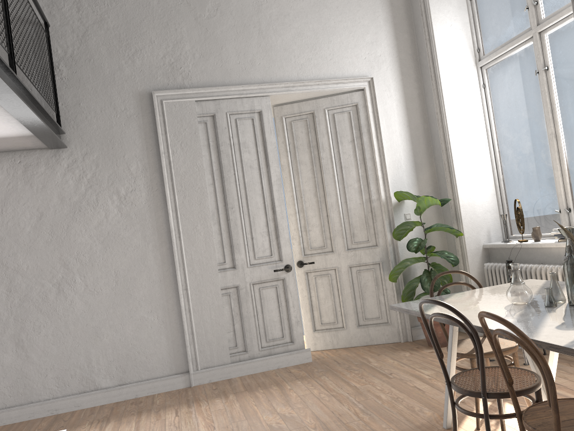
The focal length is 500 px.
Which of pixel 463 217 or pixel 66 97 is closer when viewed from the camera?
pixel 66 97

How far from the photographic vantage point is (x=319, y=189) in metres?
5.66

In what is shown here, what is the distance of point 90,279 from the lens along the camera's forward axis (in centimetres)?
477

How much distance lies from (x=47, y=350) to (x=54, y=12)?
3210mm

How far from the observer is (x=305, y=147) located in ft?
18.7

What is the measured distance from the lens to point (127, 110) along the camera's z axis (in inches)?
195

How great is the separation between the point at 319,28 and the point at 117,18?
2106mm

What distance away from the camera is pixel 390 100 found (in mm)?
5635

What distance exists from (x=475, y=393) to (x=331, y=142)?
3.65 meters

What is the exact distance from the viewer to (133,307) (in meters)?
4.84

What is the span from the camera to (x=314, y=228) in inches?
223

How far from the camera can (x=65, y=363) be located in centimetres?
467

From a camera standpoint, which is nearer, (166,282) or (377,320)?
(166,282)

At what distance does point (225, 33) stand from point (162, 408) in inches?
146

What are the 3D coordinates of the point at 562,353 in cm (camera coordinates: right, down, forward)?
(103, 51, 187)

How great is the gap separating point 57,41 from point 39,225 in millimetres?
1781

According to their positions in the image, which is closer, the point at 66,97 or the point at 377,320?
the point at 66,97

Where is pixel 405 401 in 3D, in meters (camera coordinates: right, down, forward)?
(0.87, 1.37, 3.68)

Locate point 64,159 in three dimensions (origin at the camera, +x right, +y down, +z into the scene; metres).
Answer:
(-2.12, -0.54, 4.79)

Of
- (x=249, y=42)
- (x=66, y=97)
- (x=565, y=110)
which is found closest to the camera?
(x=565, y=110)

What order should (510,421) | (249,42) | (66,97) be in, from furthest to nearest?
1. (249,42)
2. (66,97)
3. (510,421)

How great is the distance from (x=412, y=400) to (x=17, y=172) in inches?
157

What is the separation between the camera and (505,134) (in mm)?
5251
